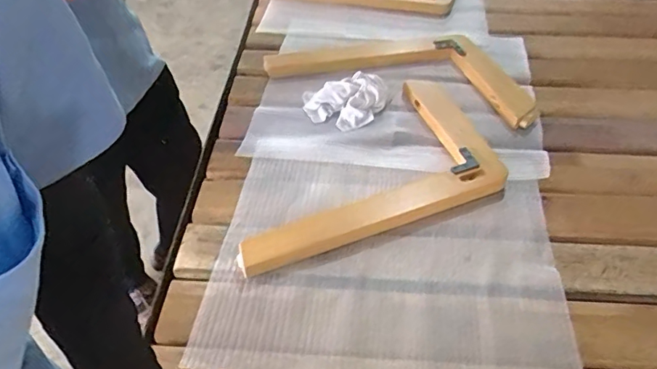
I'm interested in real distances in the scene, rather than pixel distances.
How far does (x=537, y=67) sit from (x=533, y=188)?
471 millimetres

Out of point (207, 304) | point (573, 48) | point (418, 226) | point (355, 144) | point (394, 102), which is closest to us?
point (207, 304)

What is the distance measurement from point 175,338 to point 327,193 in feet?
1.061

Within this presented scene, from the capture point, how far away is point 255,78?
1.091 m

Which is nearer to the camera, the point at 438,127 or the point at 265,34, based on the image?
the point at 438,127

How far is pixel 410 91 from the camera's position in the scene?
104.4 centimetres

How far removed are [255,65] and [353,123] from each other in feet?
0.979

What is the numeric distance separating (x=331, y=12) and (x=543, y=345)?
3.544ft

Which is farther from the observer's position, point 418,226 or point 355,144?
point 355,144

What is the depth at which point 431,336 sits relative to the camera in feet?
2.129

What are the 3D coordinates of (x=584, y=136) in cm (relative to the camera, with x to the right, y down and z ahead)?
(49.7, -9.4, 98.1)

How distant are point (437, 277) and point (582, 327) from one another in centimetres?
19.7

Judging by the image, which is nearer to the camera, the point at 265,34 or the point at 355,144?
the point at 355,144

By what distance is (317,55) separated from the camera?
1169 mm

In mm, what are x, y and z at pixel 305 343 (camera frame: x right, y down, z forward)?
(-29, 205, 644)

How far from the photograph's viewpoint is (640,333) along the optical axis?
2.146 feet

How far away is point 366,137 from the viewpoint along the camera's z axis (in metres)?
0.946

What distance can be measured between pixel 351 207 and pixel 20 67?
23.06 inches

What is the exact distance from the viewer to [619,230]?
0.777 metres

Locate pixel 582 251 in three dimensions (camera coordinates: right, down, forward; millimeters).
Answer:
(380, 101, 753)

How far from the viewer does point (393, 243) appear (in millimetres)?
749

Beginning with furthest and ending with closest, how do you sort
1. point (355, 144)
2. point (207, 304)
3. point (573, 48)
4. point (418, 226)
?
point (573, 48) → point (355, 144) → point (418, 226) → point (207, 304)

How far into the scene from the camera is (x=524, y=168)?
85.8 cm
